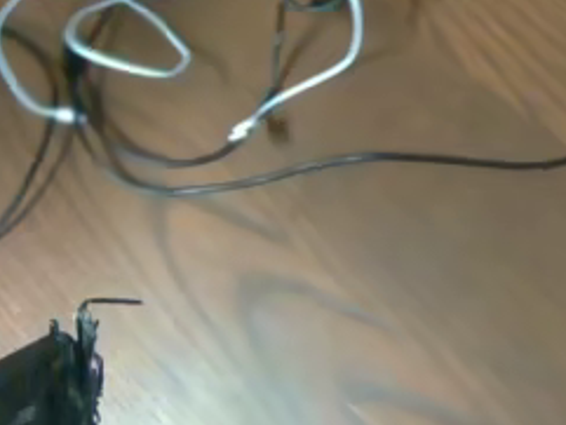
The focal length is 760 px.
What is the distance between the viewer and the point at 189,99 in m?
0.596

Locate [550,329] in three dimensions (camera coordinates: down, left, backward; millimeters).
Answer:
(79, -177, -492)

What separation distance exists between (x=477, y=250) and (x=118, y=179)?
264 millimetres

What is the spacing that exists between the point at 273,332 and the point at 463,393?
133 mm

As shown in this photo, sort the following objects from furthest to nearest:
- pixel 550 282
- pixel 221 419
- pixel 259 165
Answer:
pixel 259 165 → pixel 221 419 → pixel 550 282

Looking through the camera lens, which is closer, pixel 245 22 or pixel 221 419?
pixel 221 419

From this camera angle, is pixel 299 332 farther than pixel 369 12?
No

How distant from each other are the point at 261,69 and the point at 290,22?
0.144 ft

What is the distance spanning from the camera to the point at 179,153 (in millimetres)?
586

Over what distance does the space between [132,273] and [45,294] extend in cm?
6.1

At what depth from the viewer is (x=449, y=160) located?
1.759 feet

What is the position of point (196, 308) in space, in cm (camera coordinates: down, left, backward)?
(6.4, 5.5, -55.5)

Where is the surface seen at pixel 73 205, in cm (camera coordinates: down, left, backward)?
(-0.7, 14.4, -59.5)

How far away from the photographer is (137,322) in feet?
1.842

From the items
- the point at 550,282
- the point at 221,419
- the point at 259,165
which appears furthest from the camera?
the point at 259,165

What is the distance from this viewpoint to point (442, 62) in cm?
55.6

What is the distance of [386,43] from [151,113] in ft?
0.598

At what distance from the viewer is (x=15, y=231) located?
600 millimetres

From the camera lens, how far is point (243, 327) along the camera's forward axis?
543 millimetres

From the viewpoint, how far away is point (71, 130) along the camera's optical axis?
610 mm

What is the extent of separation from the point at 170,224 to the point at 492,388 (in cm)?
25.1

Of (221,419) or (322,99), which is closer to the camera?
(221,419)

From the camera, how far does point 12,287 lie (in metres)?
0.589
